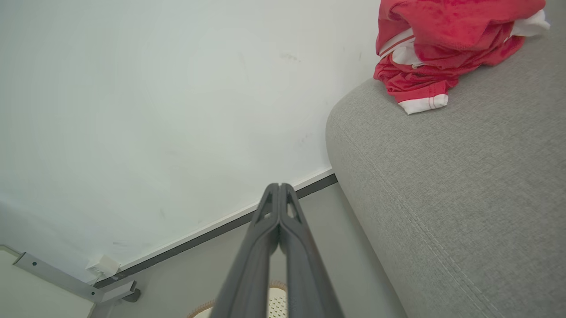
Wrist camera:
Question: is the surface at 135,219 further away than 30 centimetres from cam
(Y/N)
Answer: Y.

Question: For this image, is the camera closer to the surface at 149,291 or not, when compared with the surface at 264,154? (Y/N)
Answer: N.

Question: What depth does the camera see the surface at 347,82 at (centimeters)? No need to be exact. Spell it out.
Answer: Fifty-eight centimetres.

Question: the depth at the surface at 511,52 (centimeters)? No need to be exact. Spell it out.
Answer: Twenty-four centimetres.

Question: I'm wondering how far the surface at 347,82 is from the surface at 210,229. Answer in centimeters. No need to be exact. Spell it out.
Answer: Seventy centimetres.

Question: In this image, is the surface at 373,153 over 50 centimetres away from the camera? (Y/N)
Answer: N.

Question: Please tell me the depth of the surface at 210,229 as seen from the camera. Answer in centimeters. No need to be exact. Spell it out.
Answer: Eighty-four centimetres.

